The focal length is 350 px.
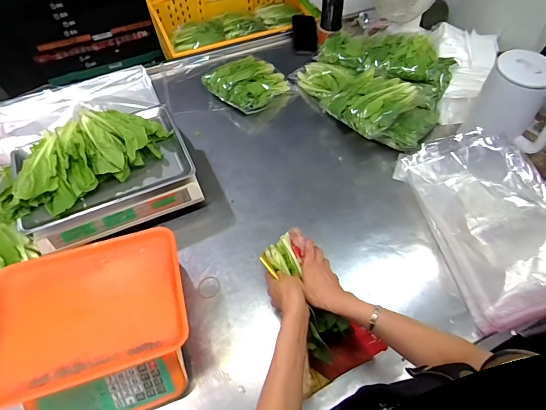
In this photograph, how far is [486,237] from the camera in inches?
28.53

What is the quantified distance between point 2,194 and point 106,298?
0.42 m

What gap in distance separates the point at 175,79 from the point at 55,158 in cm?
50.5

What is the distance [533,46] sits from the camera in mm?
981

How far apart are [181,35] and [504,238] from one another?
1.30 meters

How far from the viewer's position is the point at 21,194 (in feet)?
2.33

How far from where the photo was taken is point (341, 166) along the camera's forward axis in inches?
37.05

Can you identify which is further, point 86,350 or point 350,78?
point 350,78

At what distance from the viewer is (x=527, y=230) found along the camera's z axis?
720 millimetres

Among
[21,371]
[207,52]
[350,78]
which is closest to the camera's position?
[21,371]

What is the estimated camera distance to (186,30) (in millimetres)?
1394

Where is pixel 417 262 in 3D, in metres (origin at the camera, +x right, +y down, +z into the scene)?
(0.317, 0.125, 0.750)

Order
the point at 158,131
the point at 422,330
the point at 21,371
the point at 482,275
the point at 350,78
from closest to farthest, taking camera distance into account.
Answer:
the point at 422,330, the point at 21,371, the point at 482,275, the point at 158,131, the point at 350,78

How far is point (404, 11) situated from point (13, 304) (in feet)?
3.65

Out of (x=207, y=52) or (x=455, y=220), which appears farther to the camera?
(x=207, y=52)

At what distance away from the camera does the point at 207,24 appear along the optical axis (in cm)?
142.1

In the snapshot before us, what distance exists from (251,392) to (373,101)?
2.277 ft

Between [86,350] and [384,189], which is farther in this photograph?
[384,189]

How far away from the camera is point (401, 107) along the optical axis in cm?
82.4

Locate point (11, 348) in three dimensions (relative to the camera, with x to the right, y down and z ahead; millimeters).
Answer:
(-405, 224, 597)

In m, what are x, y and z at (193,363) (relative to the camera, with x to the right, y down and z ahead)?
(-0.146, 0.295, 0.679)

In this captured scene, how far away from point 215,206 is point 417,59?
681mm

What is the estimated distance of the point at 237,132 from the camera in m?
1.02
